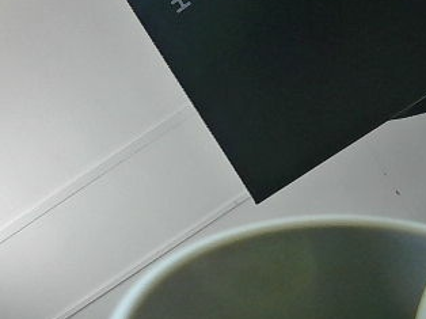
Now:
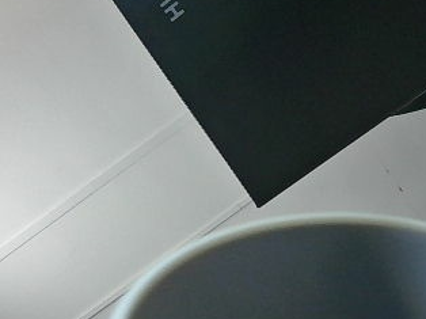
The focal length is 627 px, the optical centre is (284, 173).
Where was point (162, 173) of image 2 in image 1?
[160, 165]
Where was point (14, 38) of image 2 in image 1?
[17, 24]
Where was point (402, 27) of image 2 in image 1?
[408, 29]
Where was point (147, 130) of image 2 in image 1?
[146, 123]
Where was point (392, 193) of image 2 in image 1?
[389, 196]
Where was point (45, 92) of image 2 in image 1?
[46, 80]
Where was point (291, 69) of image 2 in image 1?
[295, 67]
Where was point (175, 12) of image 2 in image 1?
[182, 4]
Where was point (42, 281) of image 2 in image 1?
[35, 269]
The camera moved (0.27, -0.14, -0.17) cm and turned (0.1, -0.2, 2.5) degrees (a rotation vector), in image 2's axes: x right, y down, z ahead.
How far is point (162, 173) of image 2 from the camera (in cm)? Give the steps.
Same point in image 1: (160, 165)
Lens distortion: small
With the camera's turn undone = (160, 165) rotated by (-0.1, 0.2, -2.5) degrees = (162, 171)
Disparity in y = 171 - 173 = -2 px, too small to triangulate
Depth: about 266.2 cm
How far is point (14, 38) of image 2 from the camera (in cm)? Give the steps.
Same point in image 1: (17, 24)
Lens distortion: small
With the camera's turn undone = (17, 24) rotated by (-0.1, 0.2, -2.5) degrees = (13, 37)
Disparity in x = 13 - 14 = -1 px, too small to triangulate
Depth: about 248.4 cm
